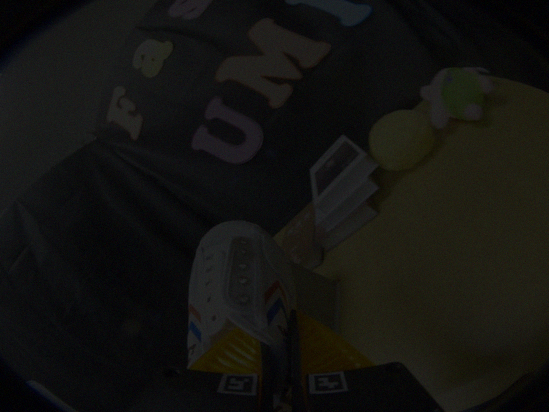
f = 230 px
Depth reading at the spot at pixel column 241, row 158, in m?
1.073 m
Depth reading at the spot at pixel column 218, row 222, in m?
1.233 m
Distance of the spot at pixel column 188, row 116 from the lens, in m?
0.970 m
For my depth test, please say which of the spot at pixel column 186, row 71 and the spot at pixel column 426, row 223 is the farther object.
the spot at pixel column 186, row 71
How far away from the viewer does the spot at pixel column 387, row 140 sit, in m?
0.440 m
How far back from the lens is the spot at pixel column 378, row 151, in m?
0.476 m
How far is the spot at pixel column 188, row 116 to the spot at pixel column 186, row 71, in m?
0.266 m
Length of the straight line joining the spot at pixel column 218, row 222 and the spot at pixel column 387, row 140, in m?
1.008 m
